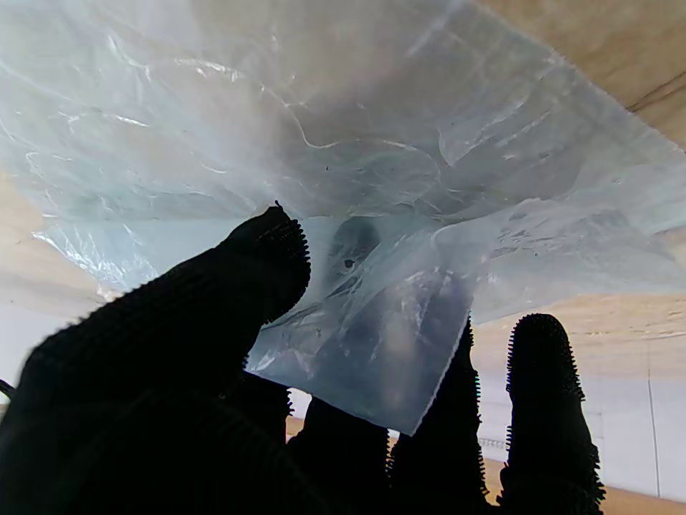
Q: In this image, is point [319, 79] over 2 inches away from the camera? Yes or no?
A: Yes
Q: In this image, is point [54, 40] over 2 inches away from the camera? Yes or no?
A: Yes
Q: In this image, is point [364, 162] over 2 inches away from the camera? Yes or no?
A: Yes
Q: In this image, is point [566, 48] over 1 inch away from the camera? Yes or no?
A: Yes
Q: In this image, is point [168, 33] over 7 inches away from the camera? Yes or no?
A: No
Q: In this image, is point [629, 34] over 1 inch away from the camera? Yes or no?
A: Yes
